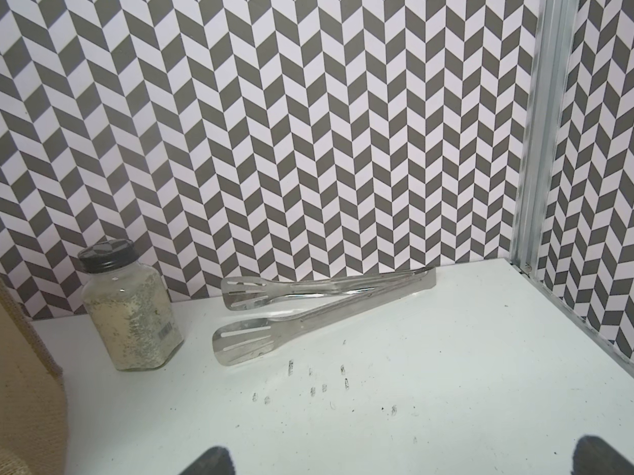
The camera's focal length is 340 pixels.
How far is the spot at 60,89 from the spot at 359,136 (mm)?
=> 347 mm.
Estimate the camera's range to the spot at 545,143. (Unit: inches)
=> 17.8 in.
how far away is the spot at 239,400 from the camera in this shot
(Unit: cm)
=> 31.8 cm.
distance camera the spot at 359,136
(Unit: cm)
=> 47.2 cm.
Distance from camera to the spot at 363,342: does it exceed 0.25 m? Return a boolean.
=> True
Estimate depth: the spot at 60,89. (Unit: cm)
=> 46.0 cm.
